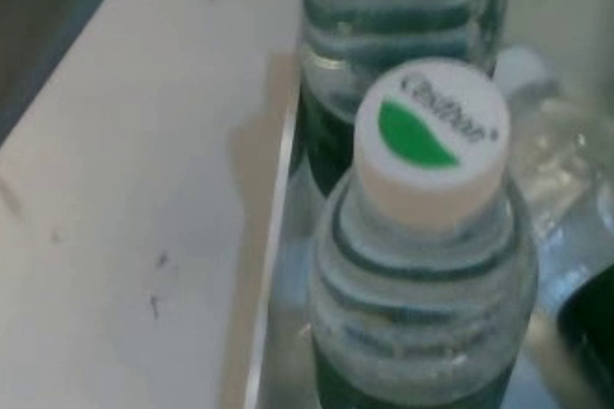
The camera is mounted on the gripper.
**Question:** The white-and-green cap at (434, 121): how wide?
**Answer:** about 3.1 centimeters

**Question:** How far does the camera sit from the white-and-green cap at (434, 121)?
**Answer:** about 23.2 centimeters

